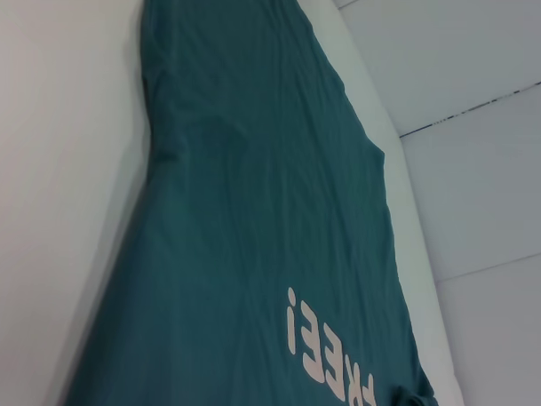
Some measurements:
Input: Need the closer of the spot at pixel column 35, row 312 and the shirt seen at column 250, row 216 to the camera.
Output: the spot at pixel column 35, row 312
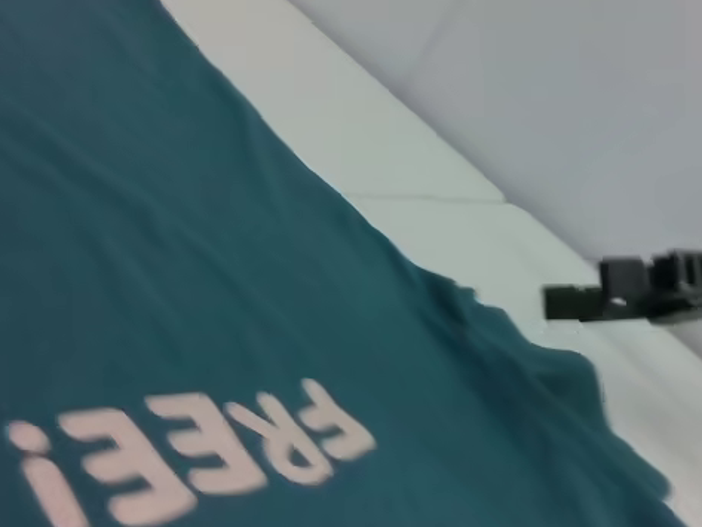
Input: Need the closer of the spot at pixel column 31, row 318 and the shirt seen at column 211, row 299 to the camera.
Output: the spot at pixel column 31, row 318
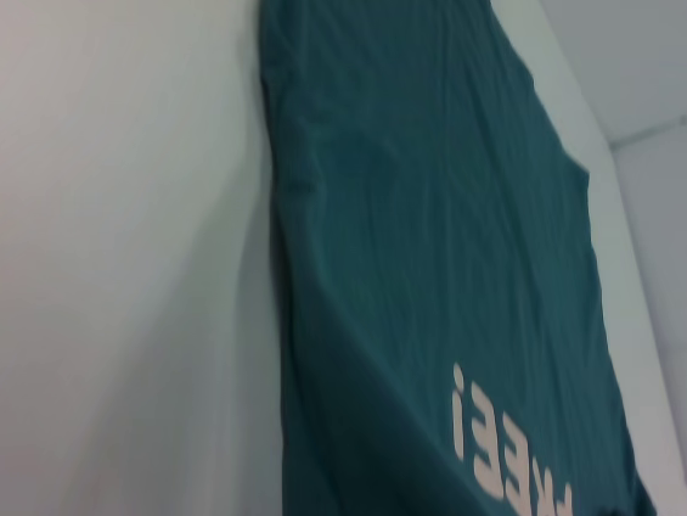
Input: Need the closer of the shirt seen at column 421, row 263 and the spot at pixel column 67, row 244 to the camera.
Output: the spot at pixel column 67, row 244
